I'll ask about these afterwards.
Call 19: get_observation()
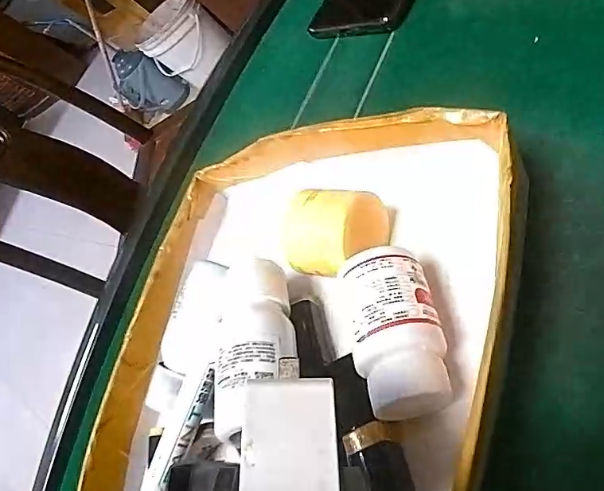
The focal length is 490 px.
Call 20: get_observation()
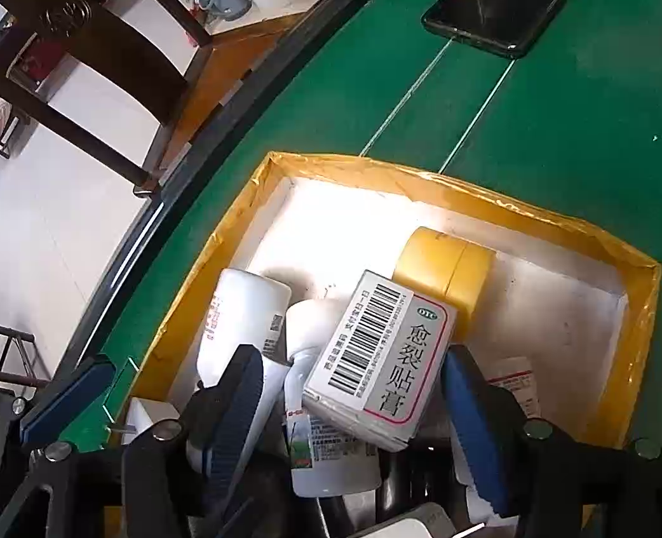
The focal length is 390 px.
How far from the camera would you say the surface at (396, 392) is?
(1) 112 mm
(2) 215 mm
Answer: 1
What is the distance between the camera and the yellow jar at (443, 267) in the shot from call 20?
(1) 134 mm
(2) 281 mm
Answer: 1
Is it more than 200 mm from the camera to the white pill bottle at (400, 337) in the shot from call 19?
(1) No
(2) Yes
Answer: 1
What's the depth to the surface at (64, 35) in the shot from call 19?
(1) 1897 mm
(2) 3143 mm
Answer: 2
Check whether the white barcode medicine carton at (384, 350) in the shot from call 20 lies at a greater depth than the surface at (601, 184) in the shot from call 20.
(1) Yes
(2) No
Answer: 2
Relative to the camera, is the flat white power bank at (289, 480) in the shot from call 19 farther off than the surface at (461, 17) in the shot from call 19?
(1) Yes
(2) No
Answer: 2
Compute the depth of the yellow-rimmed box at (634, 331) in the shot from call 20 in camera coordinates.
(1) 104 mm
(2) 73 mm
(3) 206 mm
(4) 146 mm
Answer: 1
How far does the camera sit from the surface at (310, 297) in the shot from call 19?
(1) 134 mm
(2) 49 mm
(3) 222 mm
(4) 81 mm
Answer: 3
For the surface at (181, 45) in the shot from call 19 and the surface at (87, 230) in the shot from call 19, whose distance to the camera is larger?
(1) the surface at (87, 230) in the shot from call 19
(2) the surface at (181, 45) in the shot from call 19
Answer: 1
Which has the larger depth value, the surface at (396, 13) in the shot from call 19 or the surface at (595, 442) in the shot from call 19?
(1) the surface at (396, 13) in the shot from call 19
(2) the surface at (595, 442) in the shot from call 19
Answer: 1
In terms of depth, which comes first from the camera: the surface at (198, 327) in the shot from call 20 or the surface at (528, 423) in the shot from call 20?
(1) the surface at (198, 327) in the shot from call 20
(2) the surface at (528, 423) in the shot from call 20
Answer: 2
